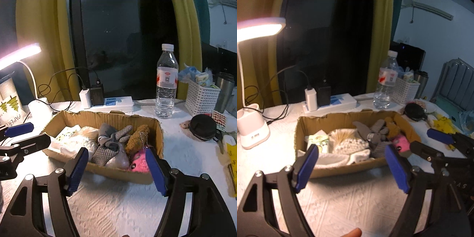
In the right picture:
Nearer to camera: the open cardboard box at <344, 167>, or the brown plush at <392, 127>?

open cardboard box

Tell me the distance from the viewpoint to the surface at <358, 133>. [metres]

0.248

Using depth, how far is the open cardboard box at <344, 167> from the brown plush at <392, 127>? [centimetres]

14.8

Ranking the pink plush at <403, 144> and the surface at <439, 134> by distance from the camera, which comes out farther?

pink plush at <403, 144>

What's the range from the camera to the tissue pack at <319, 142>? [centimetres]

21.8

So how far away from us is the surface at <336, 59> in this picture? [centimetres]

77.5

